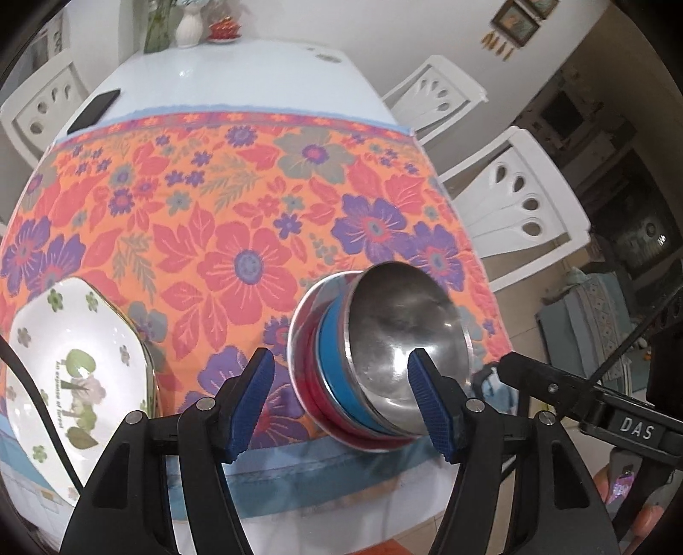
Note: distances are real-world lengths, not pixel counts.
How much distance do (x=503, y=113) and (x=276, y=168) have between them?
1.53 meters

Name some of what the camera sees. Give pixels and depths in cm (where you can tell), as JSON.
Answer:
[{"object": "flowered cloth", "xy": [239, 205], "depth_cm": 27.6}, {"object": "table", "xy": [222, 73], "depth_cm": 41.6}, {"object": "full white plate", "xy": [73, 367]}]

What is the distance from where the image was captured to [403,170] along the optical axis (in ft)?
1.33

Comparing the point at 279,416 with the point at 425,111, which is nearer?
the point at 279,416

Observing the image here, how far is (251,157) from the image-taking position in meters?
0.31

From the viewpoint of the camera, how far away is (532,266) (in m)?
0.48

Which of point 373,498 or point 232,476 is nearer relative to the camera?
point 232,476

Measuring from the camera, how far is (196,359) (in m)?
0.20

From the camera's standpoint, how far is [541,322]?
153.0 cm

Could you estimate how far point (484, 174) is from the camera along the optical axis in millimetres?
588

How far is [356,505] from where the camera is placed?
0.622ft

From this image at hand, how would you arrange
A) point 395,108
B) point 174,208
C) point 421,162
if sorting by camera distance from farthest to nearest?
1. point 395,108
2. point 421,162
3. point 174,208

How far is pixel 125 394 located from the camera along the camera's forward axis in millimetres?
135

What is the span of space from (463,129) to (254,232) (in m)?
1.46

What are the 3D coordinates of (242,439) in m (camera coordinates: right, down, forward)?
(-0.032, 0.052, 0.073)

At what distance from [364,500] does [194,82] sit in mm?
756

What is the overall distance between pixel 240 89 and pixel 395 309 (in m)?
0.52

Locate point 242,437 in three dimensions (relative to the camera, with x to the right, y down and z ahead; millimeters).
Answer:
(-32, 51, 73)
